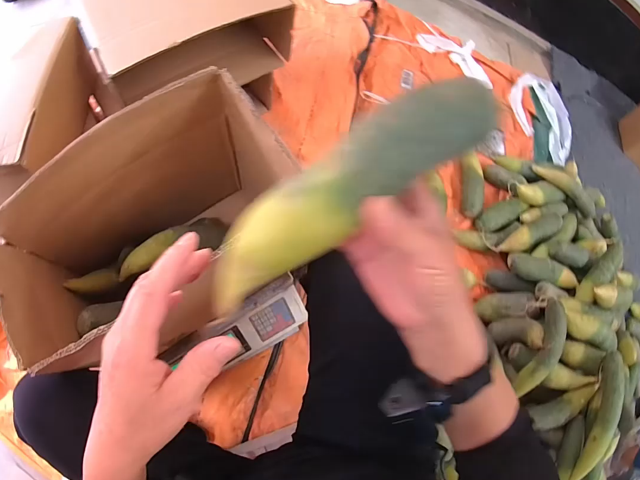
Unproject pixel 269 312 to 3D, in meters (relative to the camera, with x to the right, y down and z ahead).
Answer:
(-0.096, 0.140, 0.697)

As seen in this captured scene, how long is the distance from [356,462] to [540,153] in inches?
43.25

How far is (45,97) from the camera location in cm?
44.1

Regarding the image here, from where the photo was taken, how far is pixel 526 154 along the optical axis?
3.345 ft

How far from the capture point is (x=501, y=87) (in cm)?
109.7

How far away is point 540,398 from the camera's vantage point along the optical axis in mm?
667

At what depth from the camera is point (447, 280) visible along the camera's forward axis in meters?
0.24

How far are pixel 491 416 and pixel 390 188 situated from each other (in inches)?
8.28

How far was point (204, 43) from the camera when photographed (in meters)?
0.70

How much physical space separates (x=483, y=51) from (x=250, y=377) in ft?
4.60

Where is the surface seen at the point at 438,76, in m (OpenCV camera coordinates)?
(0.393, -0.527, 1.054)

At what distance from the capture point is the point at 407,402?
251mm

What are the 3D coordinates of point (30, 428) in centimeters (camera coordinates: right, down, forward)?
(-32.3, 20.9, 27.6)

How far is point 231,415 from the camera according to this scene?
680mm

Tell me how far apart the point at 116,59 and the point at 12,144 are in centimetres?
21.1

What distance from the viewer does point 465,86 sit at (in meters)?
0.20
